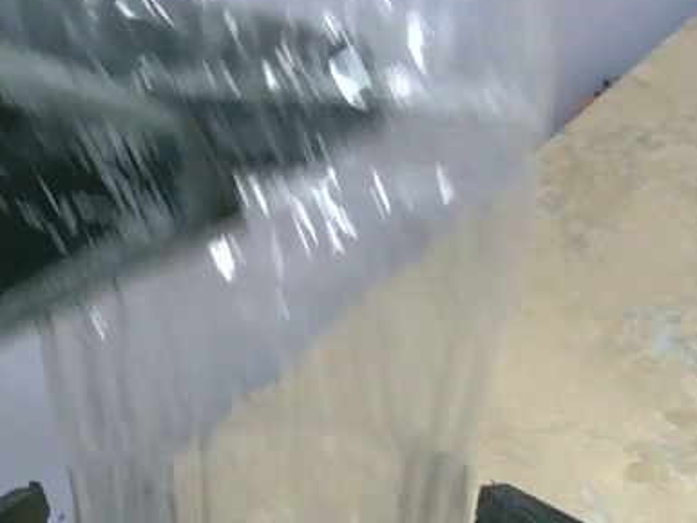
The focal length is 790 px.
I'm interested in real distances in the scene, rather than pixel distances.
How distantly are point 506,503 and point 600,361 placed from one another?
1.266 feet

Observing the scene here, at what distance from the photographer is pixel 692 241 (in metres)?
0.513

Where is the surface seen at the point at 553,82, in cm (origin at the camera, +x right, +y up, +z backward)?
(16.5, 14.5, -67.2)

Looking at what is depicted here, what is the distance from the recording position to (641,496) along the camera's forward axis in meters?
0.424

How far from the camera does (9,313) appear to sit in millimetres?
97

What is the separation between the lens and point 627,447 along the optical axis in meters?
0.446

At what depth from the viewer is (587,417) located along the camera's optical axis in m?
0.473

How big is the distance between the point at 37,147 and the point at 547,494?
16.55 inches

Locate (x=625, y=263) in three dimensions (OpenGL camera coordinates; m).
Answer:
(0.179, -0.002, -0.533)

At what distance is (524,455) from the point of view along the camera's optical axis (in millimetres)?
481

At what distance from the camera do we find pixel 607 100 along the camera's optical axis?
25.59 inches

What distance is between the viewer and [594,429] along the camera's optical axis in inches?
18.34

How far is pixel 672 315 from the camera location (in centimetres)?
48.6

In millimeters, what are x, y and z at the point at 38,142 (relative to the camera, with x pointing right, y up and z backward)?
(-36, 14, -89)
